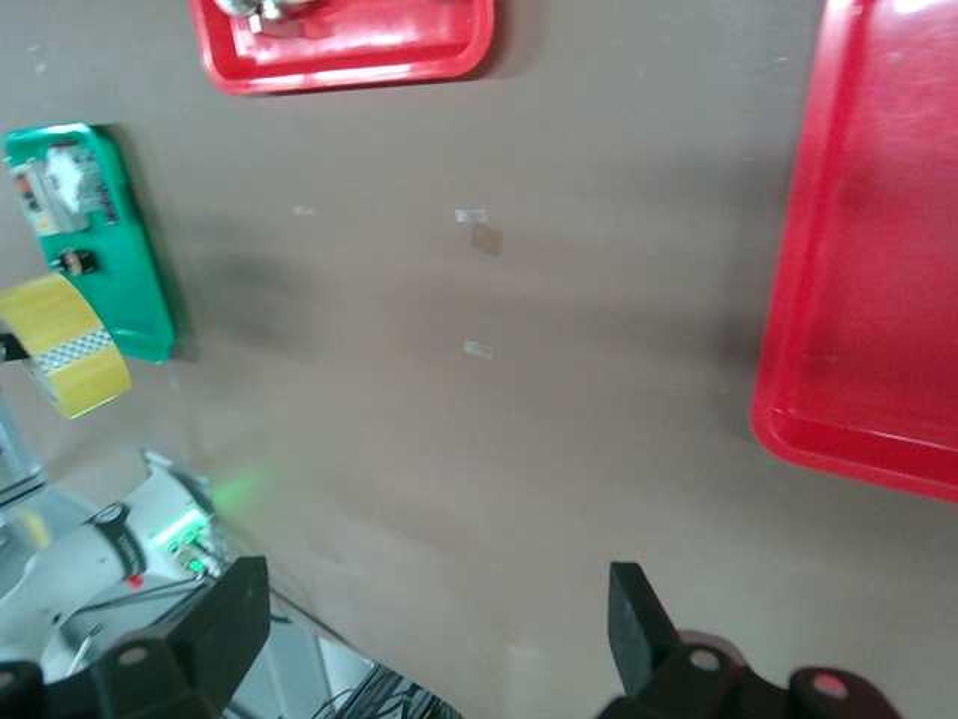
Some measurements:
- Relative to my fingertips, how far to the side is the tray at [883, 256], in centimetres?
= 27.0 right
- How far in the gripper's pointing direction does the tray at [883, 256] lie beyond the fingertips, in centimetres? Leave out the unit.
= 21.5
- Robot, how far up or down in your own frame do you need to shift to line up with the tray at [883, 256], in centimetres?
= 10.3 up
